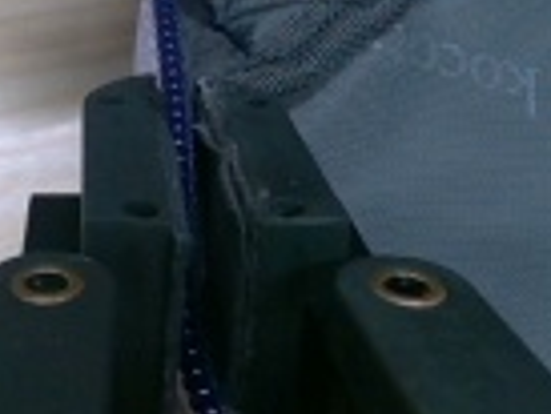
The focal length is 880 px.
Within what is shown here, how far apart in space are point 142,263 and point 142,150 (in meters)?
0.01

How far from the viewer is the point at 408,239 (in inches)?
4.86

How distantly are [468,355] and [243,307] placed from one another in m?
0.02

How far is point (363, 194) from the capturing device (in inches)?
4.92

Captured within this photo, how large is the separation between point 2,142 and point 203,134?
4.6cm

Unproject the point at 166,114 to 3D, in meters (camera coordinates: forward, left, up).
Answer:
(0.097, 0.012, 0.010)

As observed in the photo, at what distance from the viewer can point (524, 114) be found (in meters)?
0.14

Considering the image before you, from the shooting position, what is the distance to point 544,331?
0.397 ft

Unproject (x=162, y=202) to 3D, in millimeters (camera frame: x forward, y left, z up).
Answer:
(80, 10, 0)

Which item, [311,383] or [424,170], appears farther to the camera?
[424,170]

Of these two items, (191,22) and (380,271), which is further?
(191,22)

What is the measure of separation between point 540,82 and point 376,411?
8.9cm

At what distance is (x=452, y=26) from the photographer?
14.5cm

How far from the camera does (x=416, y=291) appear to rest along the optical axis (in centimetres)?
7.8

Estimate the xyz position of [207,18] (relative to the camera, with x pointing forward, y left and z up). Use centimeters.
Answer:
(12.8, 1.0, 2.8)

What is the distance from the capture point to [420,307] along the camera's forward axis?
74mm

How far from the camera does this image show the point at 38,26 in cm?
13.4

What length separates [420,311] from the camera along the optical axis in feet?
0.24
